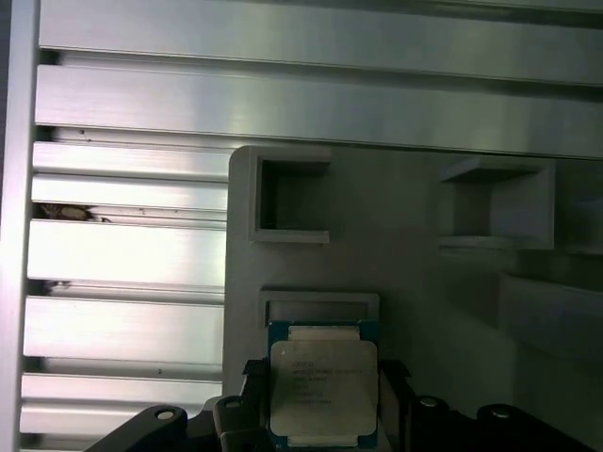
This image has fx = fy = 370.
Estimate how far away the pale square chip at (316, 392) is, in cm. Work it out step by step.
Real span ≈ 3.9 cm
Endpoints: (273, 392), (377, 392)
Span in the image = 377 - 273 = 104 px
Depth = focal length * real span / span in the image = 370 * 3.9 / 104 = 13.9 cm
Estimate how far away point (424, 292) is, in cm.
19.0
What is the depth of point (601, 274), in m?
0.194
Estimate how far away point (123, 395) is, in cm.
19.2
